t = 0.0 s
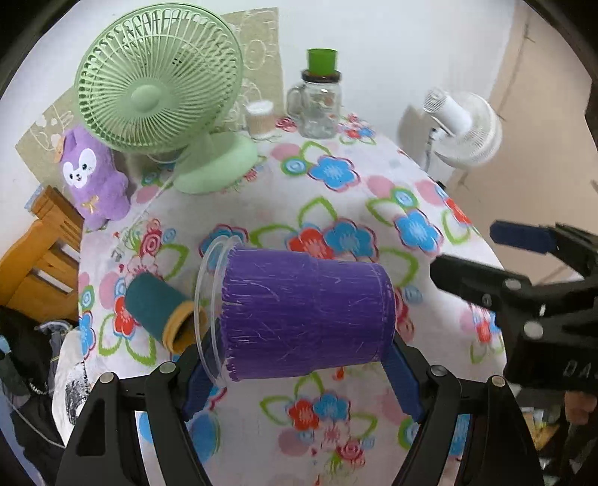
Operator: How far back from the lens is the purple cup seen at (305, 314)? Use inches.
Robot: About 3.3 in
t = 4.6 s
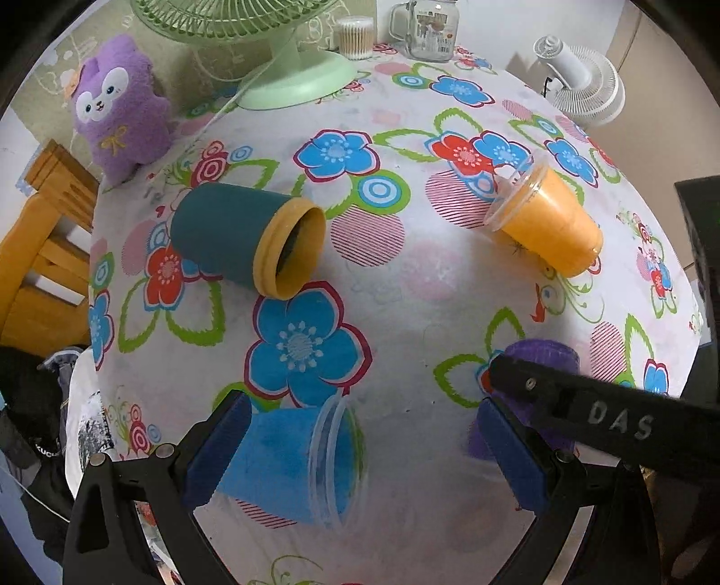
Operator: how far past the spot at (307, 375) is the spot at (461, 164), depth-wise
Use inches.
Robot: About 1.8 in
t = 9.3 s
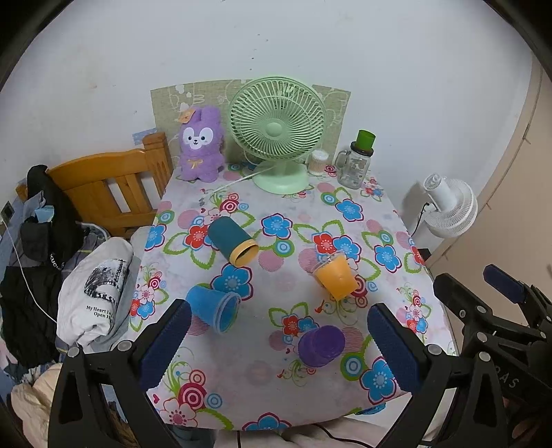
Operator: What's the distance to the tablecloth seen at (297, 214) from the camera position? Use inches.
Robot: About 21.5 in
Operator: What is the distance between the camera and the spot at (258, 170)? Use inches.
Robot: About 24.7 in
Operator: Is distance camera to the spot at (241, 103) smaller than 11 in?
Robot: Nope
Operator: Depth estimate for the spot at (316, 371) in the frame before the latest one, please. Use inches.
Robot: About 7.0 in
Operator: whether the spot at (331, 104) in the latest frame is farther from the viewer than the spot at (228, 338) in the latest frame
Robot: Yep
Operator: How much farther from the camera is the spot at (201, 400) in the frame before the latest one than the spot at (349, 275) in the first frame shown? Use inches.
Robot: 3.0 in
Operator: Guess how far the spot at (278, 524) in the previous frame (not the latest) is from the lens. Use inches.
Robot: About 5.7 in
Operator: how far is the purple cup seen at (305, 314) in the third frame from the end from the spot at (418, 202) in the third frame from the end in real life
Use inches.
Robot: About 13.8 in
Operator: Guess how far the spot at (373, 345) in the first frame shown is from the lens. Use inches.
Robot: About 3.5 in
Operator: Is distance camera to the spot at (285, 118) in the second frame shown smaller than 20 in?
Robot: Yep
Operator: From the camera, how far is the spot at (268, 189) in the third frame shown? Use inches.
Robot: About 23.3 in
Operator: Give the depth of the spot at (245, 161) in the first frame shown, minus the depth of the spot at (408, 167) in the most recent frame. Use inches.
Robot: -14.7 in
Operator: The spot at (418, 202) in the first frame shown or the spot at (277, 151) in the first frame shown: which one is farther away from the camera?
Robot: The spot at (277, 151) in the first frame shown
